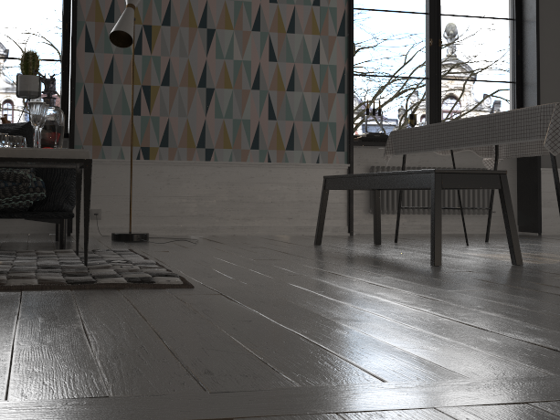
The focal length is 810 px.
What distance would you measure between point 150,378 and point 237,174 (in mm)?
5183

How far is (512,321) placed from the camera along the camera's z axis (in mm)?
2151

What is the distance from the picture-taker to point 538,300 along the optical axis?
2.62 meters

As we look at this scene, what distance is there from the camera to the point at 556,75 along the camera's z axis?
7432 mm

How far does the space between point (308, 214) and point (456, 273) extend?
10.8 feet

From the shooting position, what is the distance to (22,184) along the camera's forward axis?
4423mm

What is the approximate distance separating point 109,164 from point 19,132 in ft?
4.20

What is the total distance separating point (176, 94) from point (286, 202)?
126 centimetres

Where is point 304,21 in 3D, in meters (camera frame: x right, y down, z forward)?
(0.21, -1.58, 6.72)

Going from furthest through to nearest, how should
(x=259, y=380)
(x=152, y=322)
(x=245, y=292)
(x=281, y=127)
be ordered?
(x=281, y=127), (x=245, y=292), (x=152, y=322), (x=259, y=380)

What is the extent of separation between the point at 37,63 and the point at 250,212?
2.06 m

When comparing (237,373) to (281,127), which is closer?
(237,373)

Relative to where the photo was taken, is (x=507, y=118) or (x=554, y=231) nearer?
(x=507, y=118)

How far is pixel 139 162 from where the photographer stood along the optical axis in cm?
631

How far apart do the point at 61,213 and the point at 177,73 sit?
2212 mm

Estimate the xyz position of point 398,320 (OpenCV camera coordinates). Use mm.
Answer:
(306, 285, 2148)

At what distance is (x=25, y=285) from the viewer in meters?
2.66

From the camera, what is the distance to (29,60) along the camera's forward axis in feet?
19.8

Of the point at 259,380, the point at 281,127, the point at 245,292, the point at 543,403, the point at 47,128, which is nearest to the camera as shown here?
the point at 543,403

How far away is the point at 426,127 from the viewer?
5.21m

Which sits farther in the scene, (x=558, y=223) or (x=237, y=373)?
(x=558, y=223)

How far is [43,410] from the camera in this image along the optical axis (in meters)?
1.19

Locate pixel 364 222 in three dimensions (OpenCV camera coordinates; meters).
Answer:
(0.74, 0.10, 7.22)
